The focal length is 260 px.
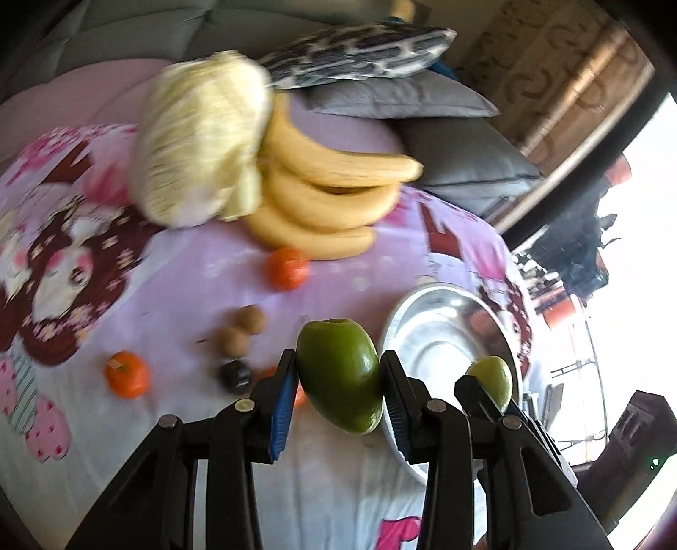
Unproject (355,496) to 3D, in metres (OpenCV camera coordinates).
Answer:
(0.015, 0.174, 0.170)

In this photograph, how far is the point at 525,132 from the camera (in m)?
0.471

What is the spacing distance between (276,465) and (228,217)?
196 mm

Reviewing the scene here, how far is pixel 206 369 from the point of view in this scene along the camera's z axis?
181 mm

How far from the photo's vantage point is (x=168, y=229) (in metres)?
0.218

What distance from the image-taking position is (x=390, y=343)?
227mm

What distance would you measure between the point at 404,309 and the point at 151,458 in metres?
0.238

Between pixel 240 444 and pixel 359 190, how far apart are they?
0.851ft

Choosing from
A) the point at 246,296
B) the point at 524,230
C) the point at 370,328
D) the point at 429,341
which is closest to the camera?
the point at 246,296

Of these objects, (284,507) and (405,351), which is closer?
(284,507)

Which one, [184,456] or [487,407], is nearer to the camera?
[184,456]

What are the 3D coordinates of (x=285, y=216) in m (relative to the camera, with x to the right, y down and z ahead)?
(-0.050, -0.071, 0.239)

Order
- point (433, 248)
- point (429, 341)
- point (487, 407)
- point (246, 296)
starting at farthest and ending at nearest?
point (433, 248) → point (429, 341) → point (246, 296) → point (487, 407)

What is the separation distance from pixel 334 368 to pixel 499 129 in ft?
2.799

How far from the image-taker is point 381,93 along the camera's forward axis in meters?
0.413

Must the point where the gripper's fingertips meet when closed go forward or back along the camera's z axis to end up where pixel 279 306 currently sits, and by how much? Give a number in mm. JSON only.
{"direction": "forward", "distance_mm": 103}

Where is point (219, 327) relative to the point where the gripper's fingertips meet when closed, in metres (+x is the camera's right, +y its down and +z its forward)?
(-0.098, -0.005, 0.070)

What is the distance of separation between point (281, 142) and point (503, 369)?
245 millimetres

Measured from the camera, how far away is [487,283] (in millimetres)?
391

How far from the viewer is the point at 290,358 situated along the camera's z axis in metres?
0.110

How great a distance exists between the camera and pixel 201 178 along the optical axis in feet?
0.522

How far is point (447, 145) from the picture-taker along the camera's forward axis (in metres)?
0.447

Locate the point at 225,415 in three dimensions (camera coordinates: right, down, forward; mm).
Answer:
(-36, 40, 72)

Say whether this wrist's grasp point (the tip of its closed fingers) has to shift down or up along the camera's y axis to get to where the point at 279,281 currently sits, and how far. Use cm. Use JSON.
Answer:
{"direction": "up", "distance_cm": 4.4}

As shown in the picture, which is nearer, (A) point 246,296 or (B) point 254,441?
(B) point 254,441

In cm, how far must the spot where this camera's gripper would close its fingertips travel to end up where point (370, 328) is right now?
13.3

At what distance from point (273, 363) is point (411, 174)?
0.243 metres
